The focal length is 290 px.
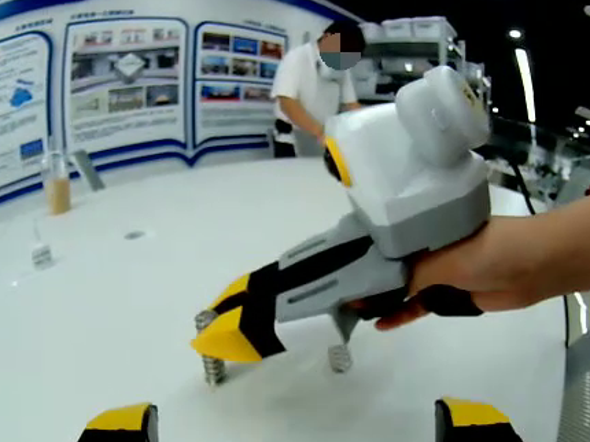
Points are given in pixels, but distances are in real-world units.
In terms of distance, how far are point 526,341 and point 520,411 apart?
104 millimetres

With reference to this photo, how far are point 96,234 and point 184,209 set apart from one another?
0.196m

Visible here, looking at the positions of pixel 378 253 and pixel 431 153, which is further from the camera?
pixel 378 253

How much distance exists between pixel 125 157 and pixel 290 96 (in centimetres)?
131.4

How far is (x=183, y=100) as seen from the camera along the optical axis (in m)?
2.050

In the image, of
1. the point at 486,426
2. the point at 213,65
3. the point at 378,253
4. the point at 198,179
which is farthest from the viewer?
the point at 213,65

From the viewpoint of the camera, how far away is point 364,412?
0.160 metres

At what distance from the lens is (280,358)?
210mm

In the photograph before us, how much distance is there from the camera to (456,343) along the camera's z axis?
0.731 ft

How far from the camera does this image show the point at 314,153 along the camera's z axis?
1566 millimetres

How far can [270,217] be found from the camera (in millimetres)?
544

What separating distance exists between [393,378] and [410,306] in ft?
0.222

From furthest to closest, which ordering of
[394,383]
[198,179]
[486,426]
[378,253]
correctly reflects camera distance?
1. [198,179]
2. [394,383]
3. [378,253]
4. [486,426]

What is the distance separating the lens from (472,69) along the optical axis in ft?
8.636

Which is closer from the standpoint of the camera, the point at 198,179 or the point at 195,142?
the point at 198,179

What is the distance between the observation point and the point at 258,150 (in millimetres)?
2713

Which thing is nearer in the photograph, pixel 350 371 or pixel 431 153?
pixel 431 153

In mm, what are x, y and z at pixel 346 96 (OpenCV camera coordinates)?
(299, -743, 1598)

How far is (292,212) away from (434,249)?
18.02 inches

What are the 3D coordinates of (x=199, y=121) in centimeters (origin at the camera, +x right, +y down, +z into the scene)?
(-76.6, -83.8, 221.0)

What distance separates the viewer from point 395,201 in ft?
0.360

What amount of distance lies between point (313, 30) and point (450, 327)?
3.284m

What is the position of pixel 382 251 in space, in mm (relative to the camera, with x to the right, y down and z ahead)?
(39, 13, 125)
